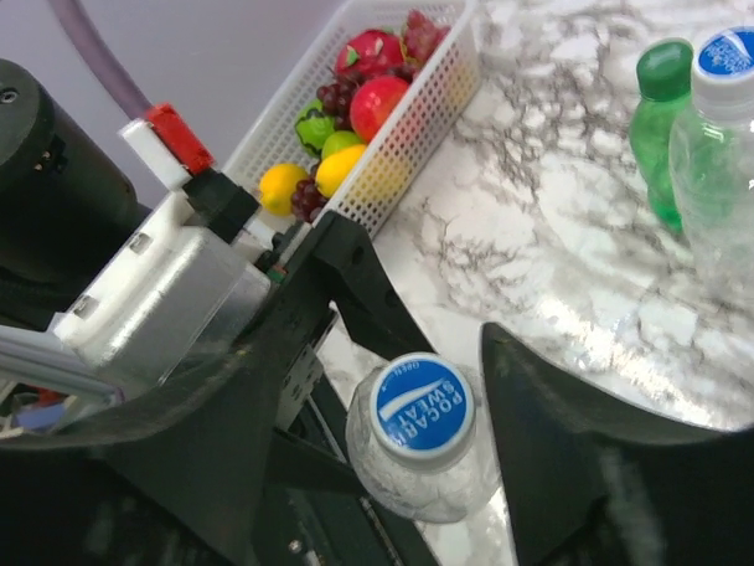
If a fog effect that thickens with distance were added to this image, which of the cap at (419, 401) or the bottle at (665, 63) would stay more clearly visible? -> The cap.
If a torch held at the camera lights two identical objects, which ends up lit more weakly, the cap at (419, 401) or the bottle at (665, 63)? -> The bottle.
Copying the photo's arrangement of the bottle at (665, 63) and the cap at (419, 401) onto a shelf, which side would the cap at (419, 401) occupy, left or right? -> Left.
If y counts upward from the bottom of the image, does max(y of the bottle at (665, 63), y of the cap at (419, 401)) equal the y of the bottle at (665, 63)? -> Yes.
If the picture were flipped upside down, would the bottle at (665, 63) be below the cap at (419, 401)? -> Yes.
